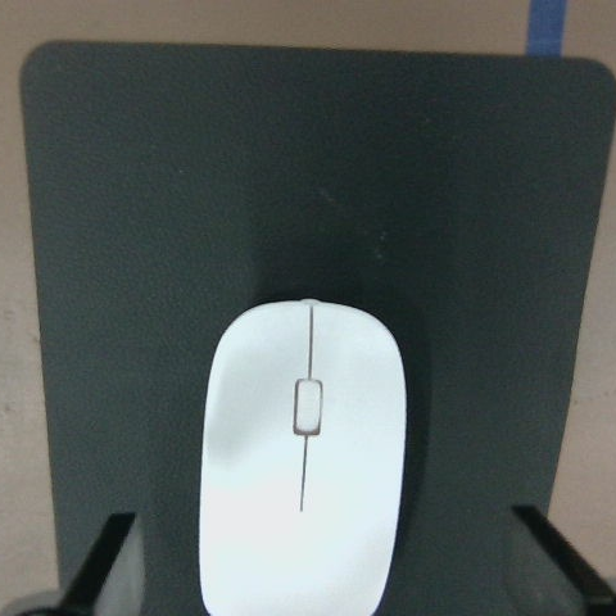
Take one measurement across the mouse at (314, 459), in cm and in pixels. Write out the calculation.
Real size: about 5.9 cm
Edges: (201, 454), (401, 463)
Size in the image = sqrt((401 - 201)^2 + (463 - 454)^2) = 200 px
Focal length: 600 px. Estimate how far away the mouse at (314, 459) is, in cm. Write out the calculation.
Depth = focal length * real size / size in the image = 600 * 5.9 / 200 = 17.7 cm
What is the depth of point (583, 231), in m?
0.18
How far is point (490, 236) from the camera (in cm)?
17.9
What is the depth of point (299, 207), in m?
0.17
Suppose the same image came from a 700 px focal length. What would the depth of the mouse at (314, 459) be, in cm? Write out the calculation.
Depth = focal length * real size / size in the image = 700 * 5.9 / 200 = 20.6 cm
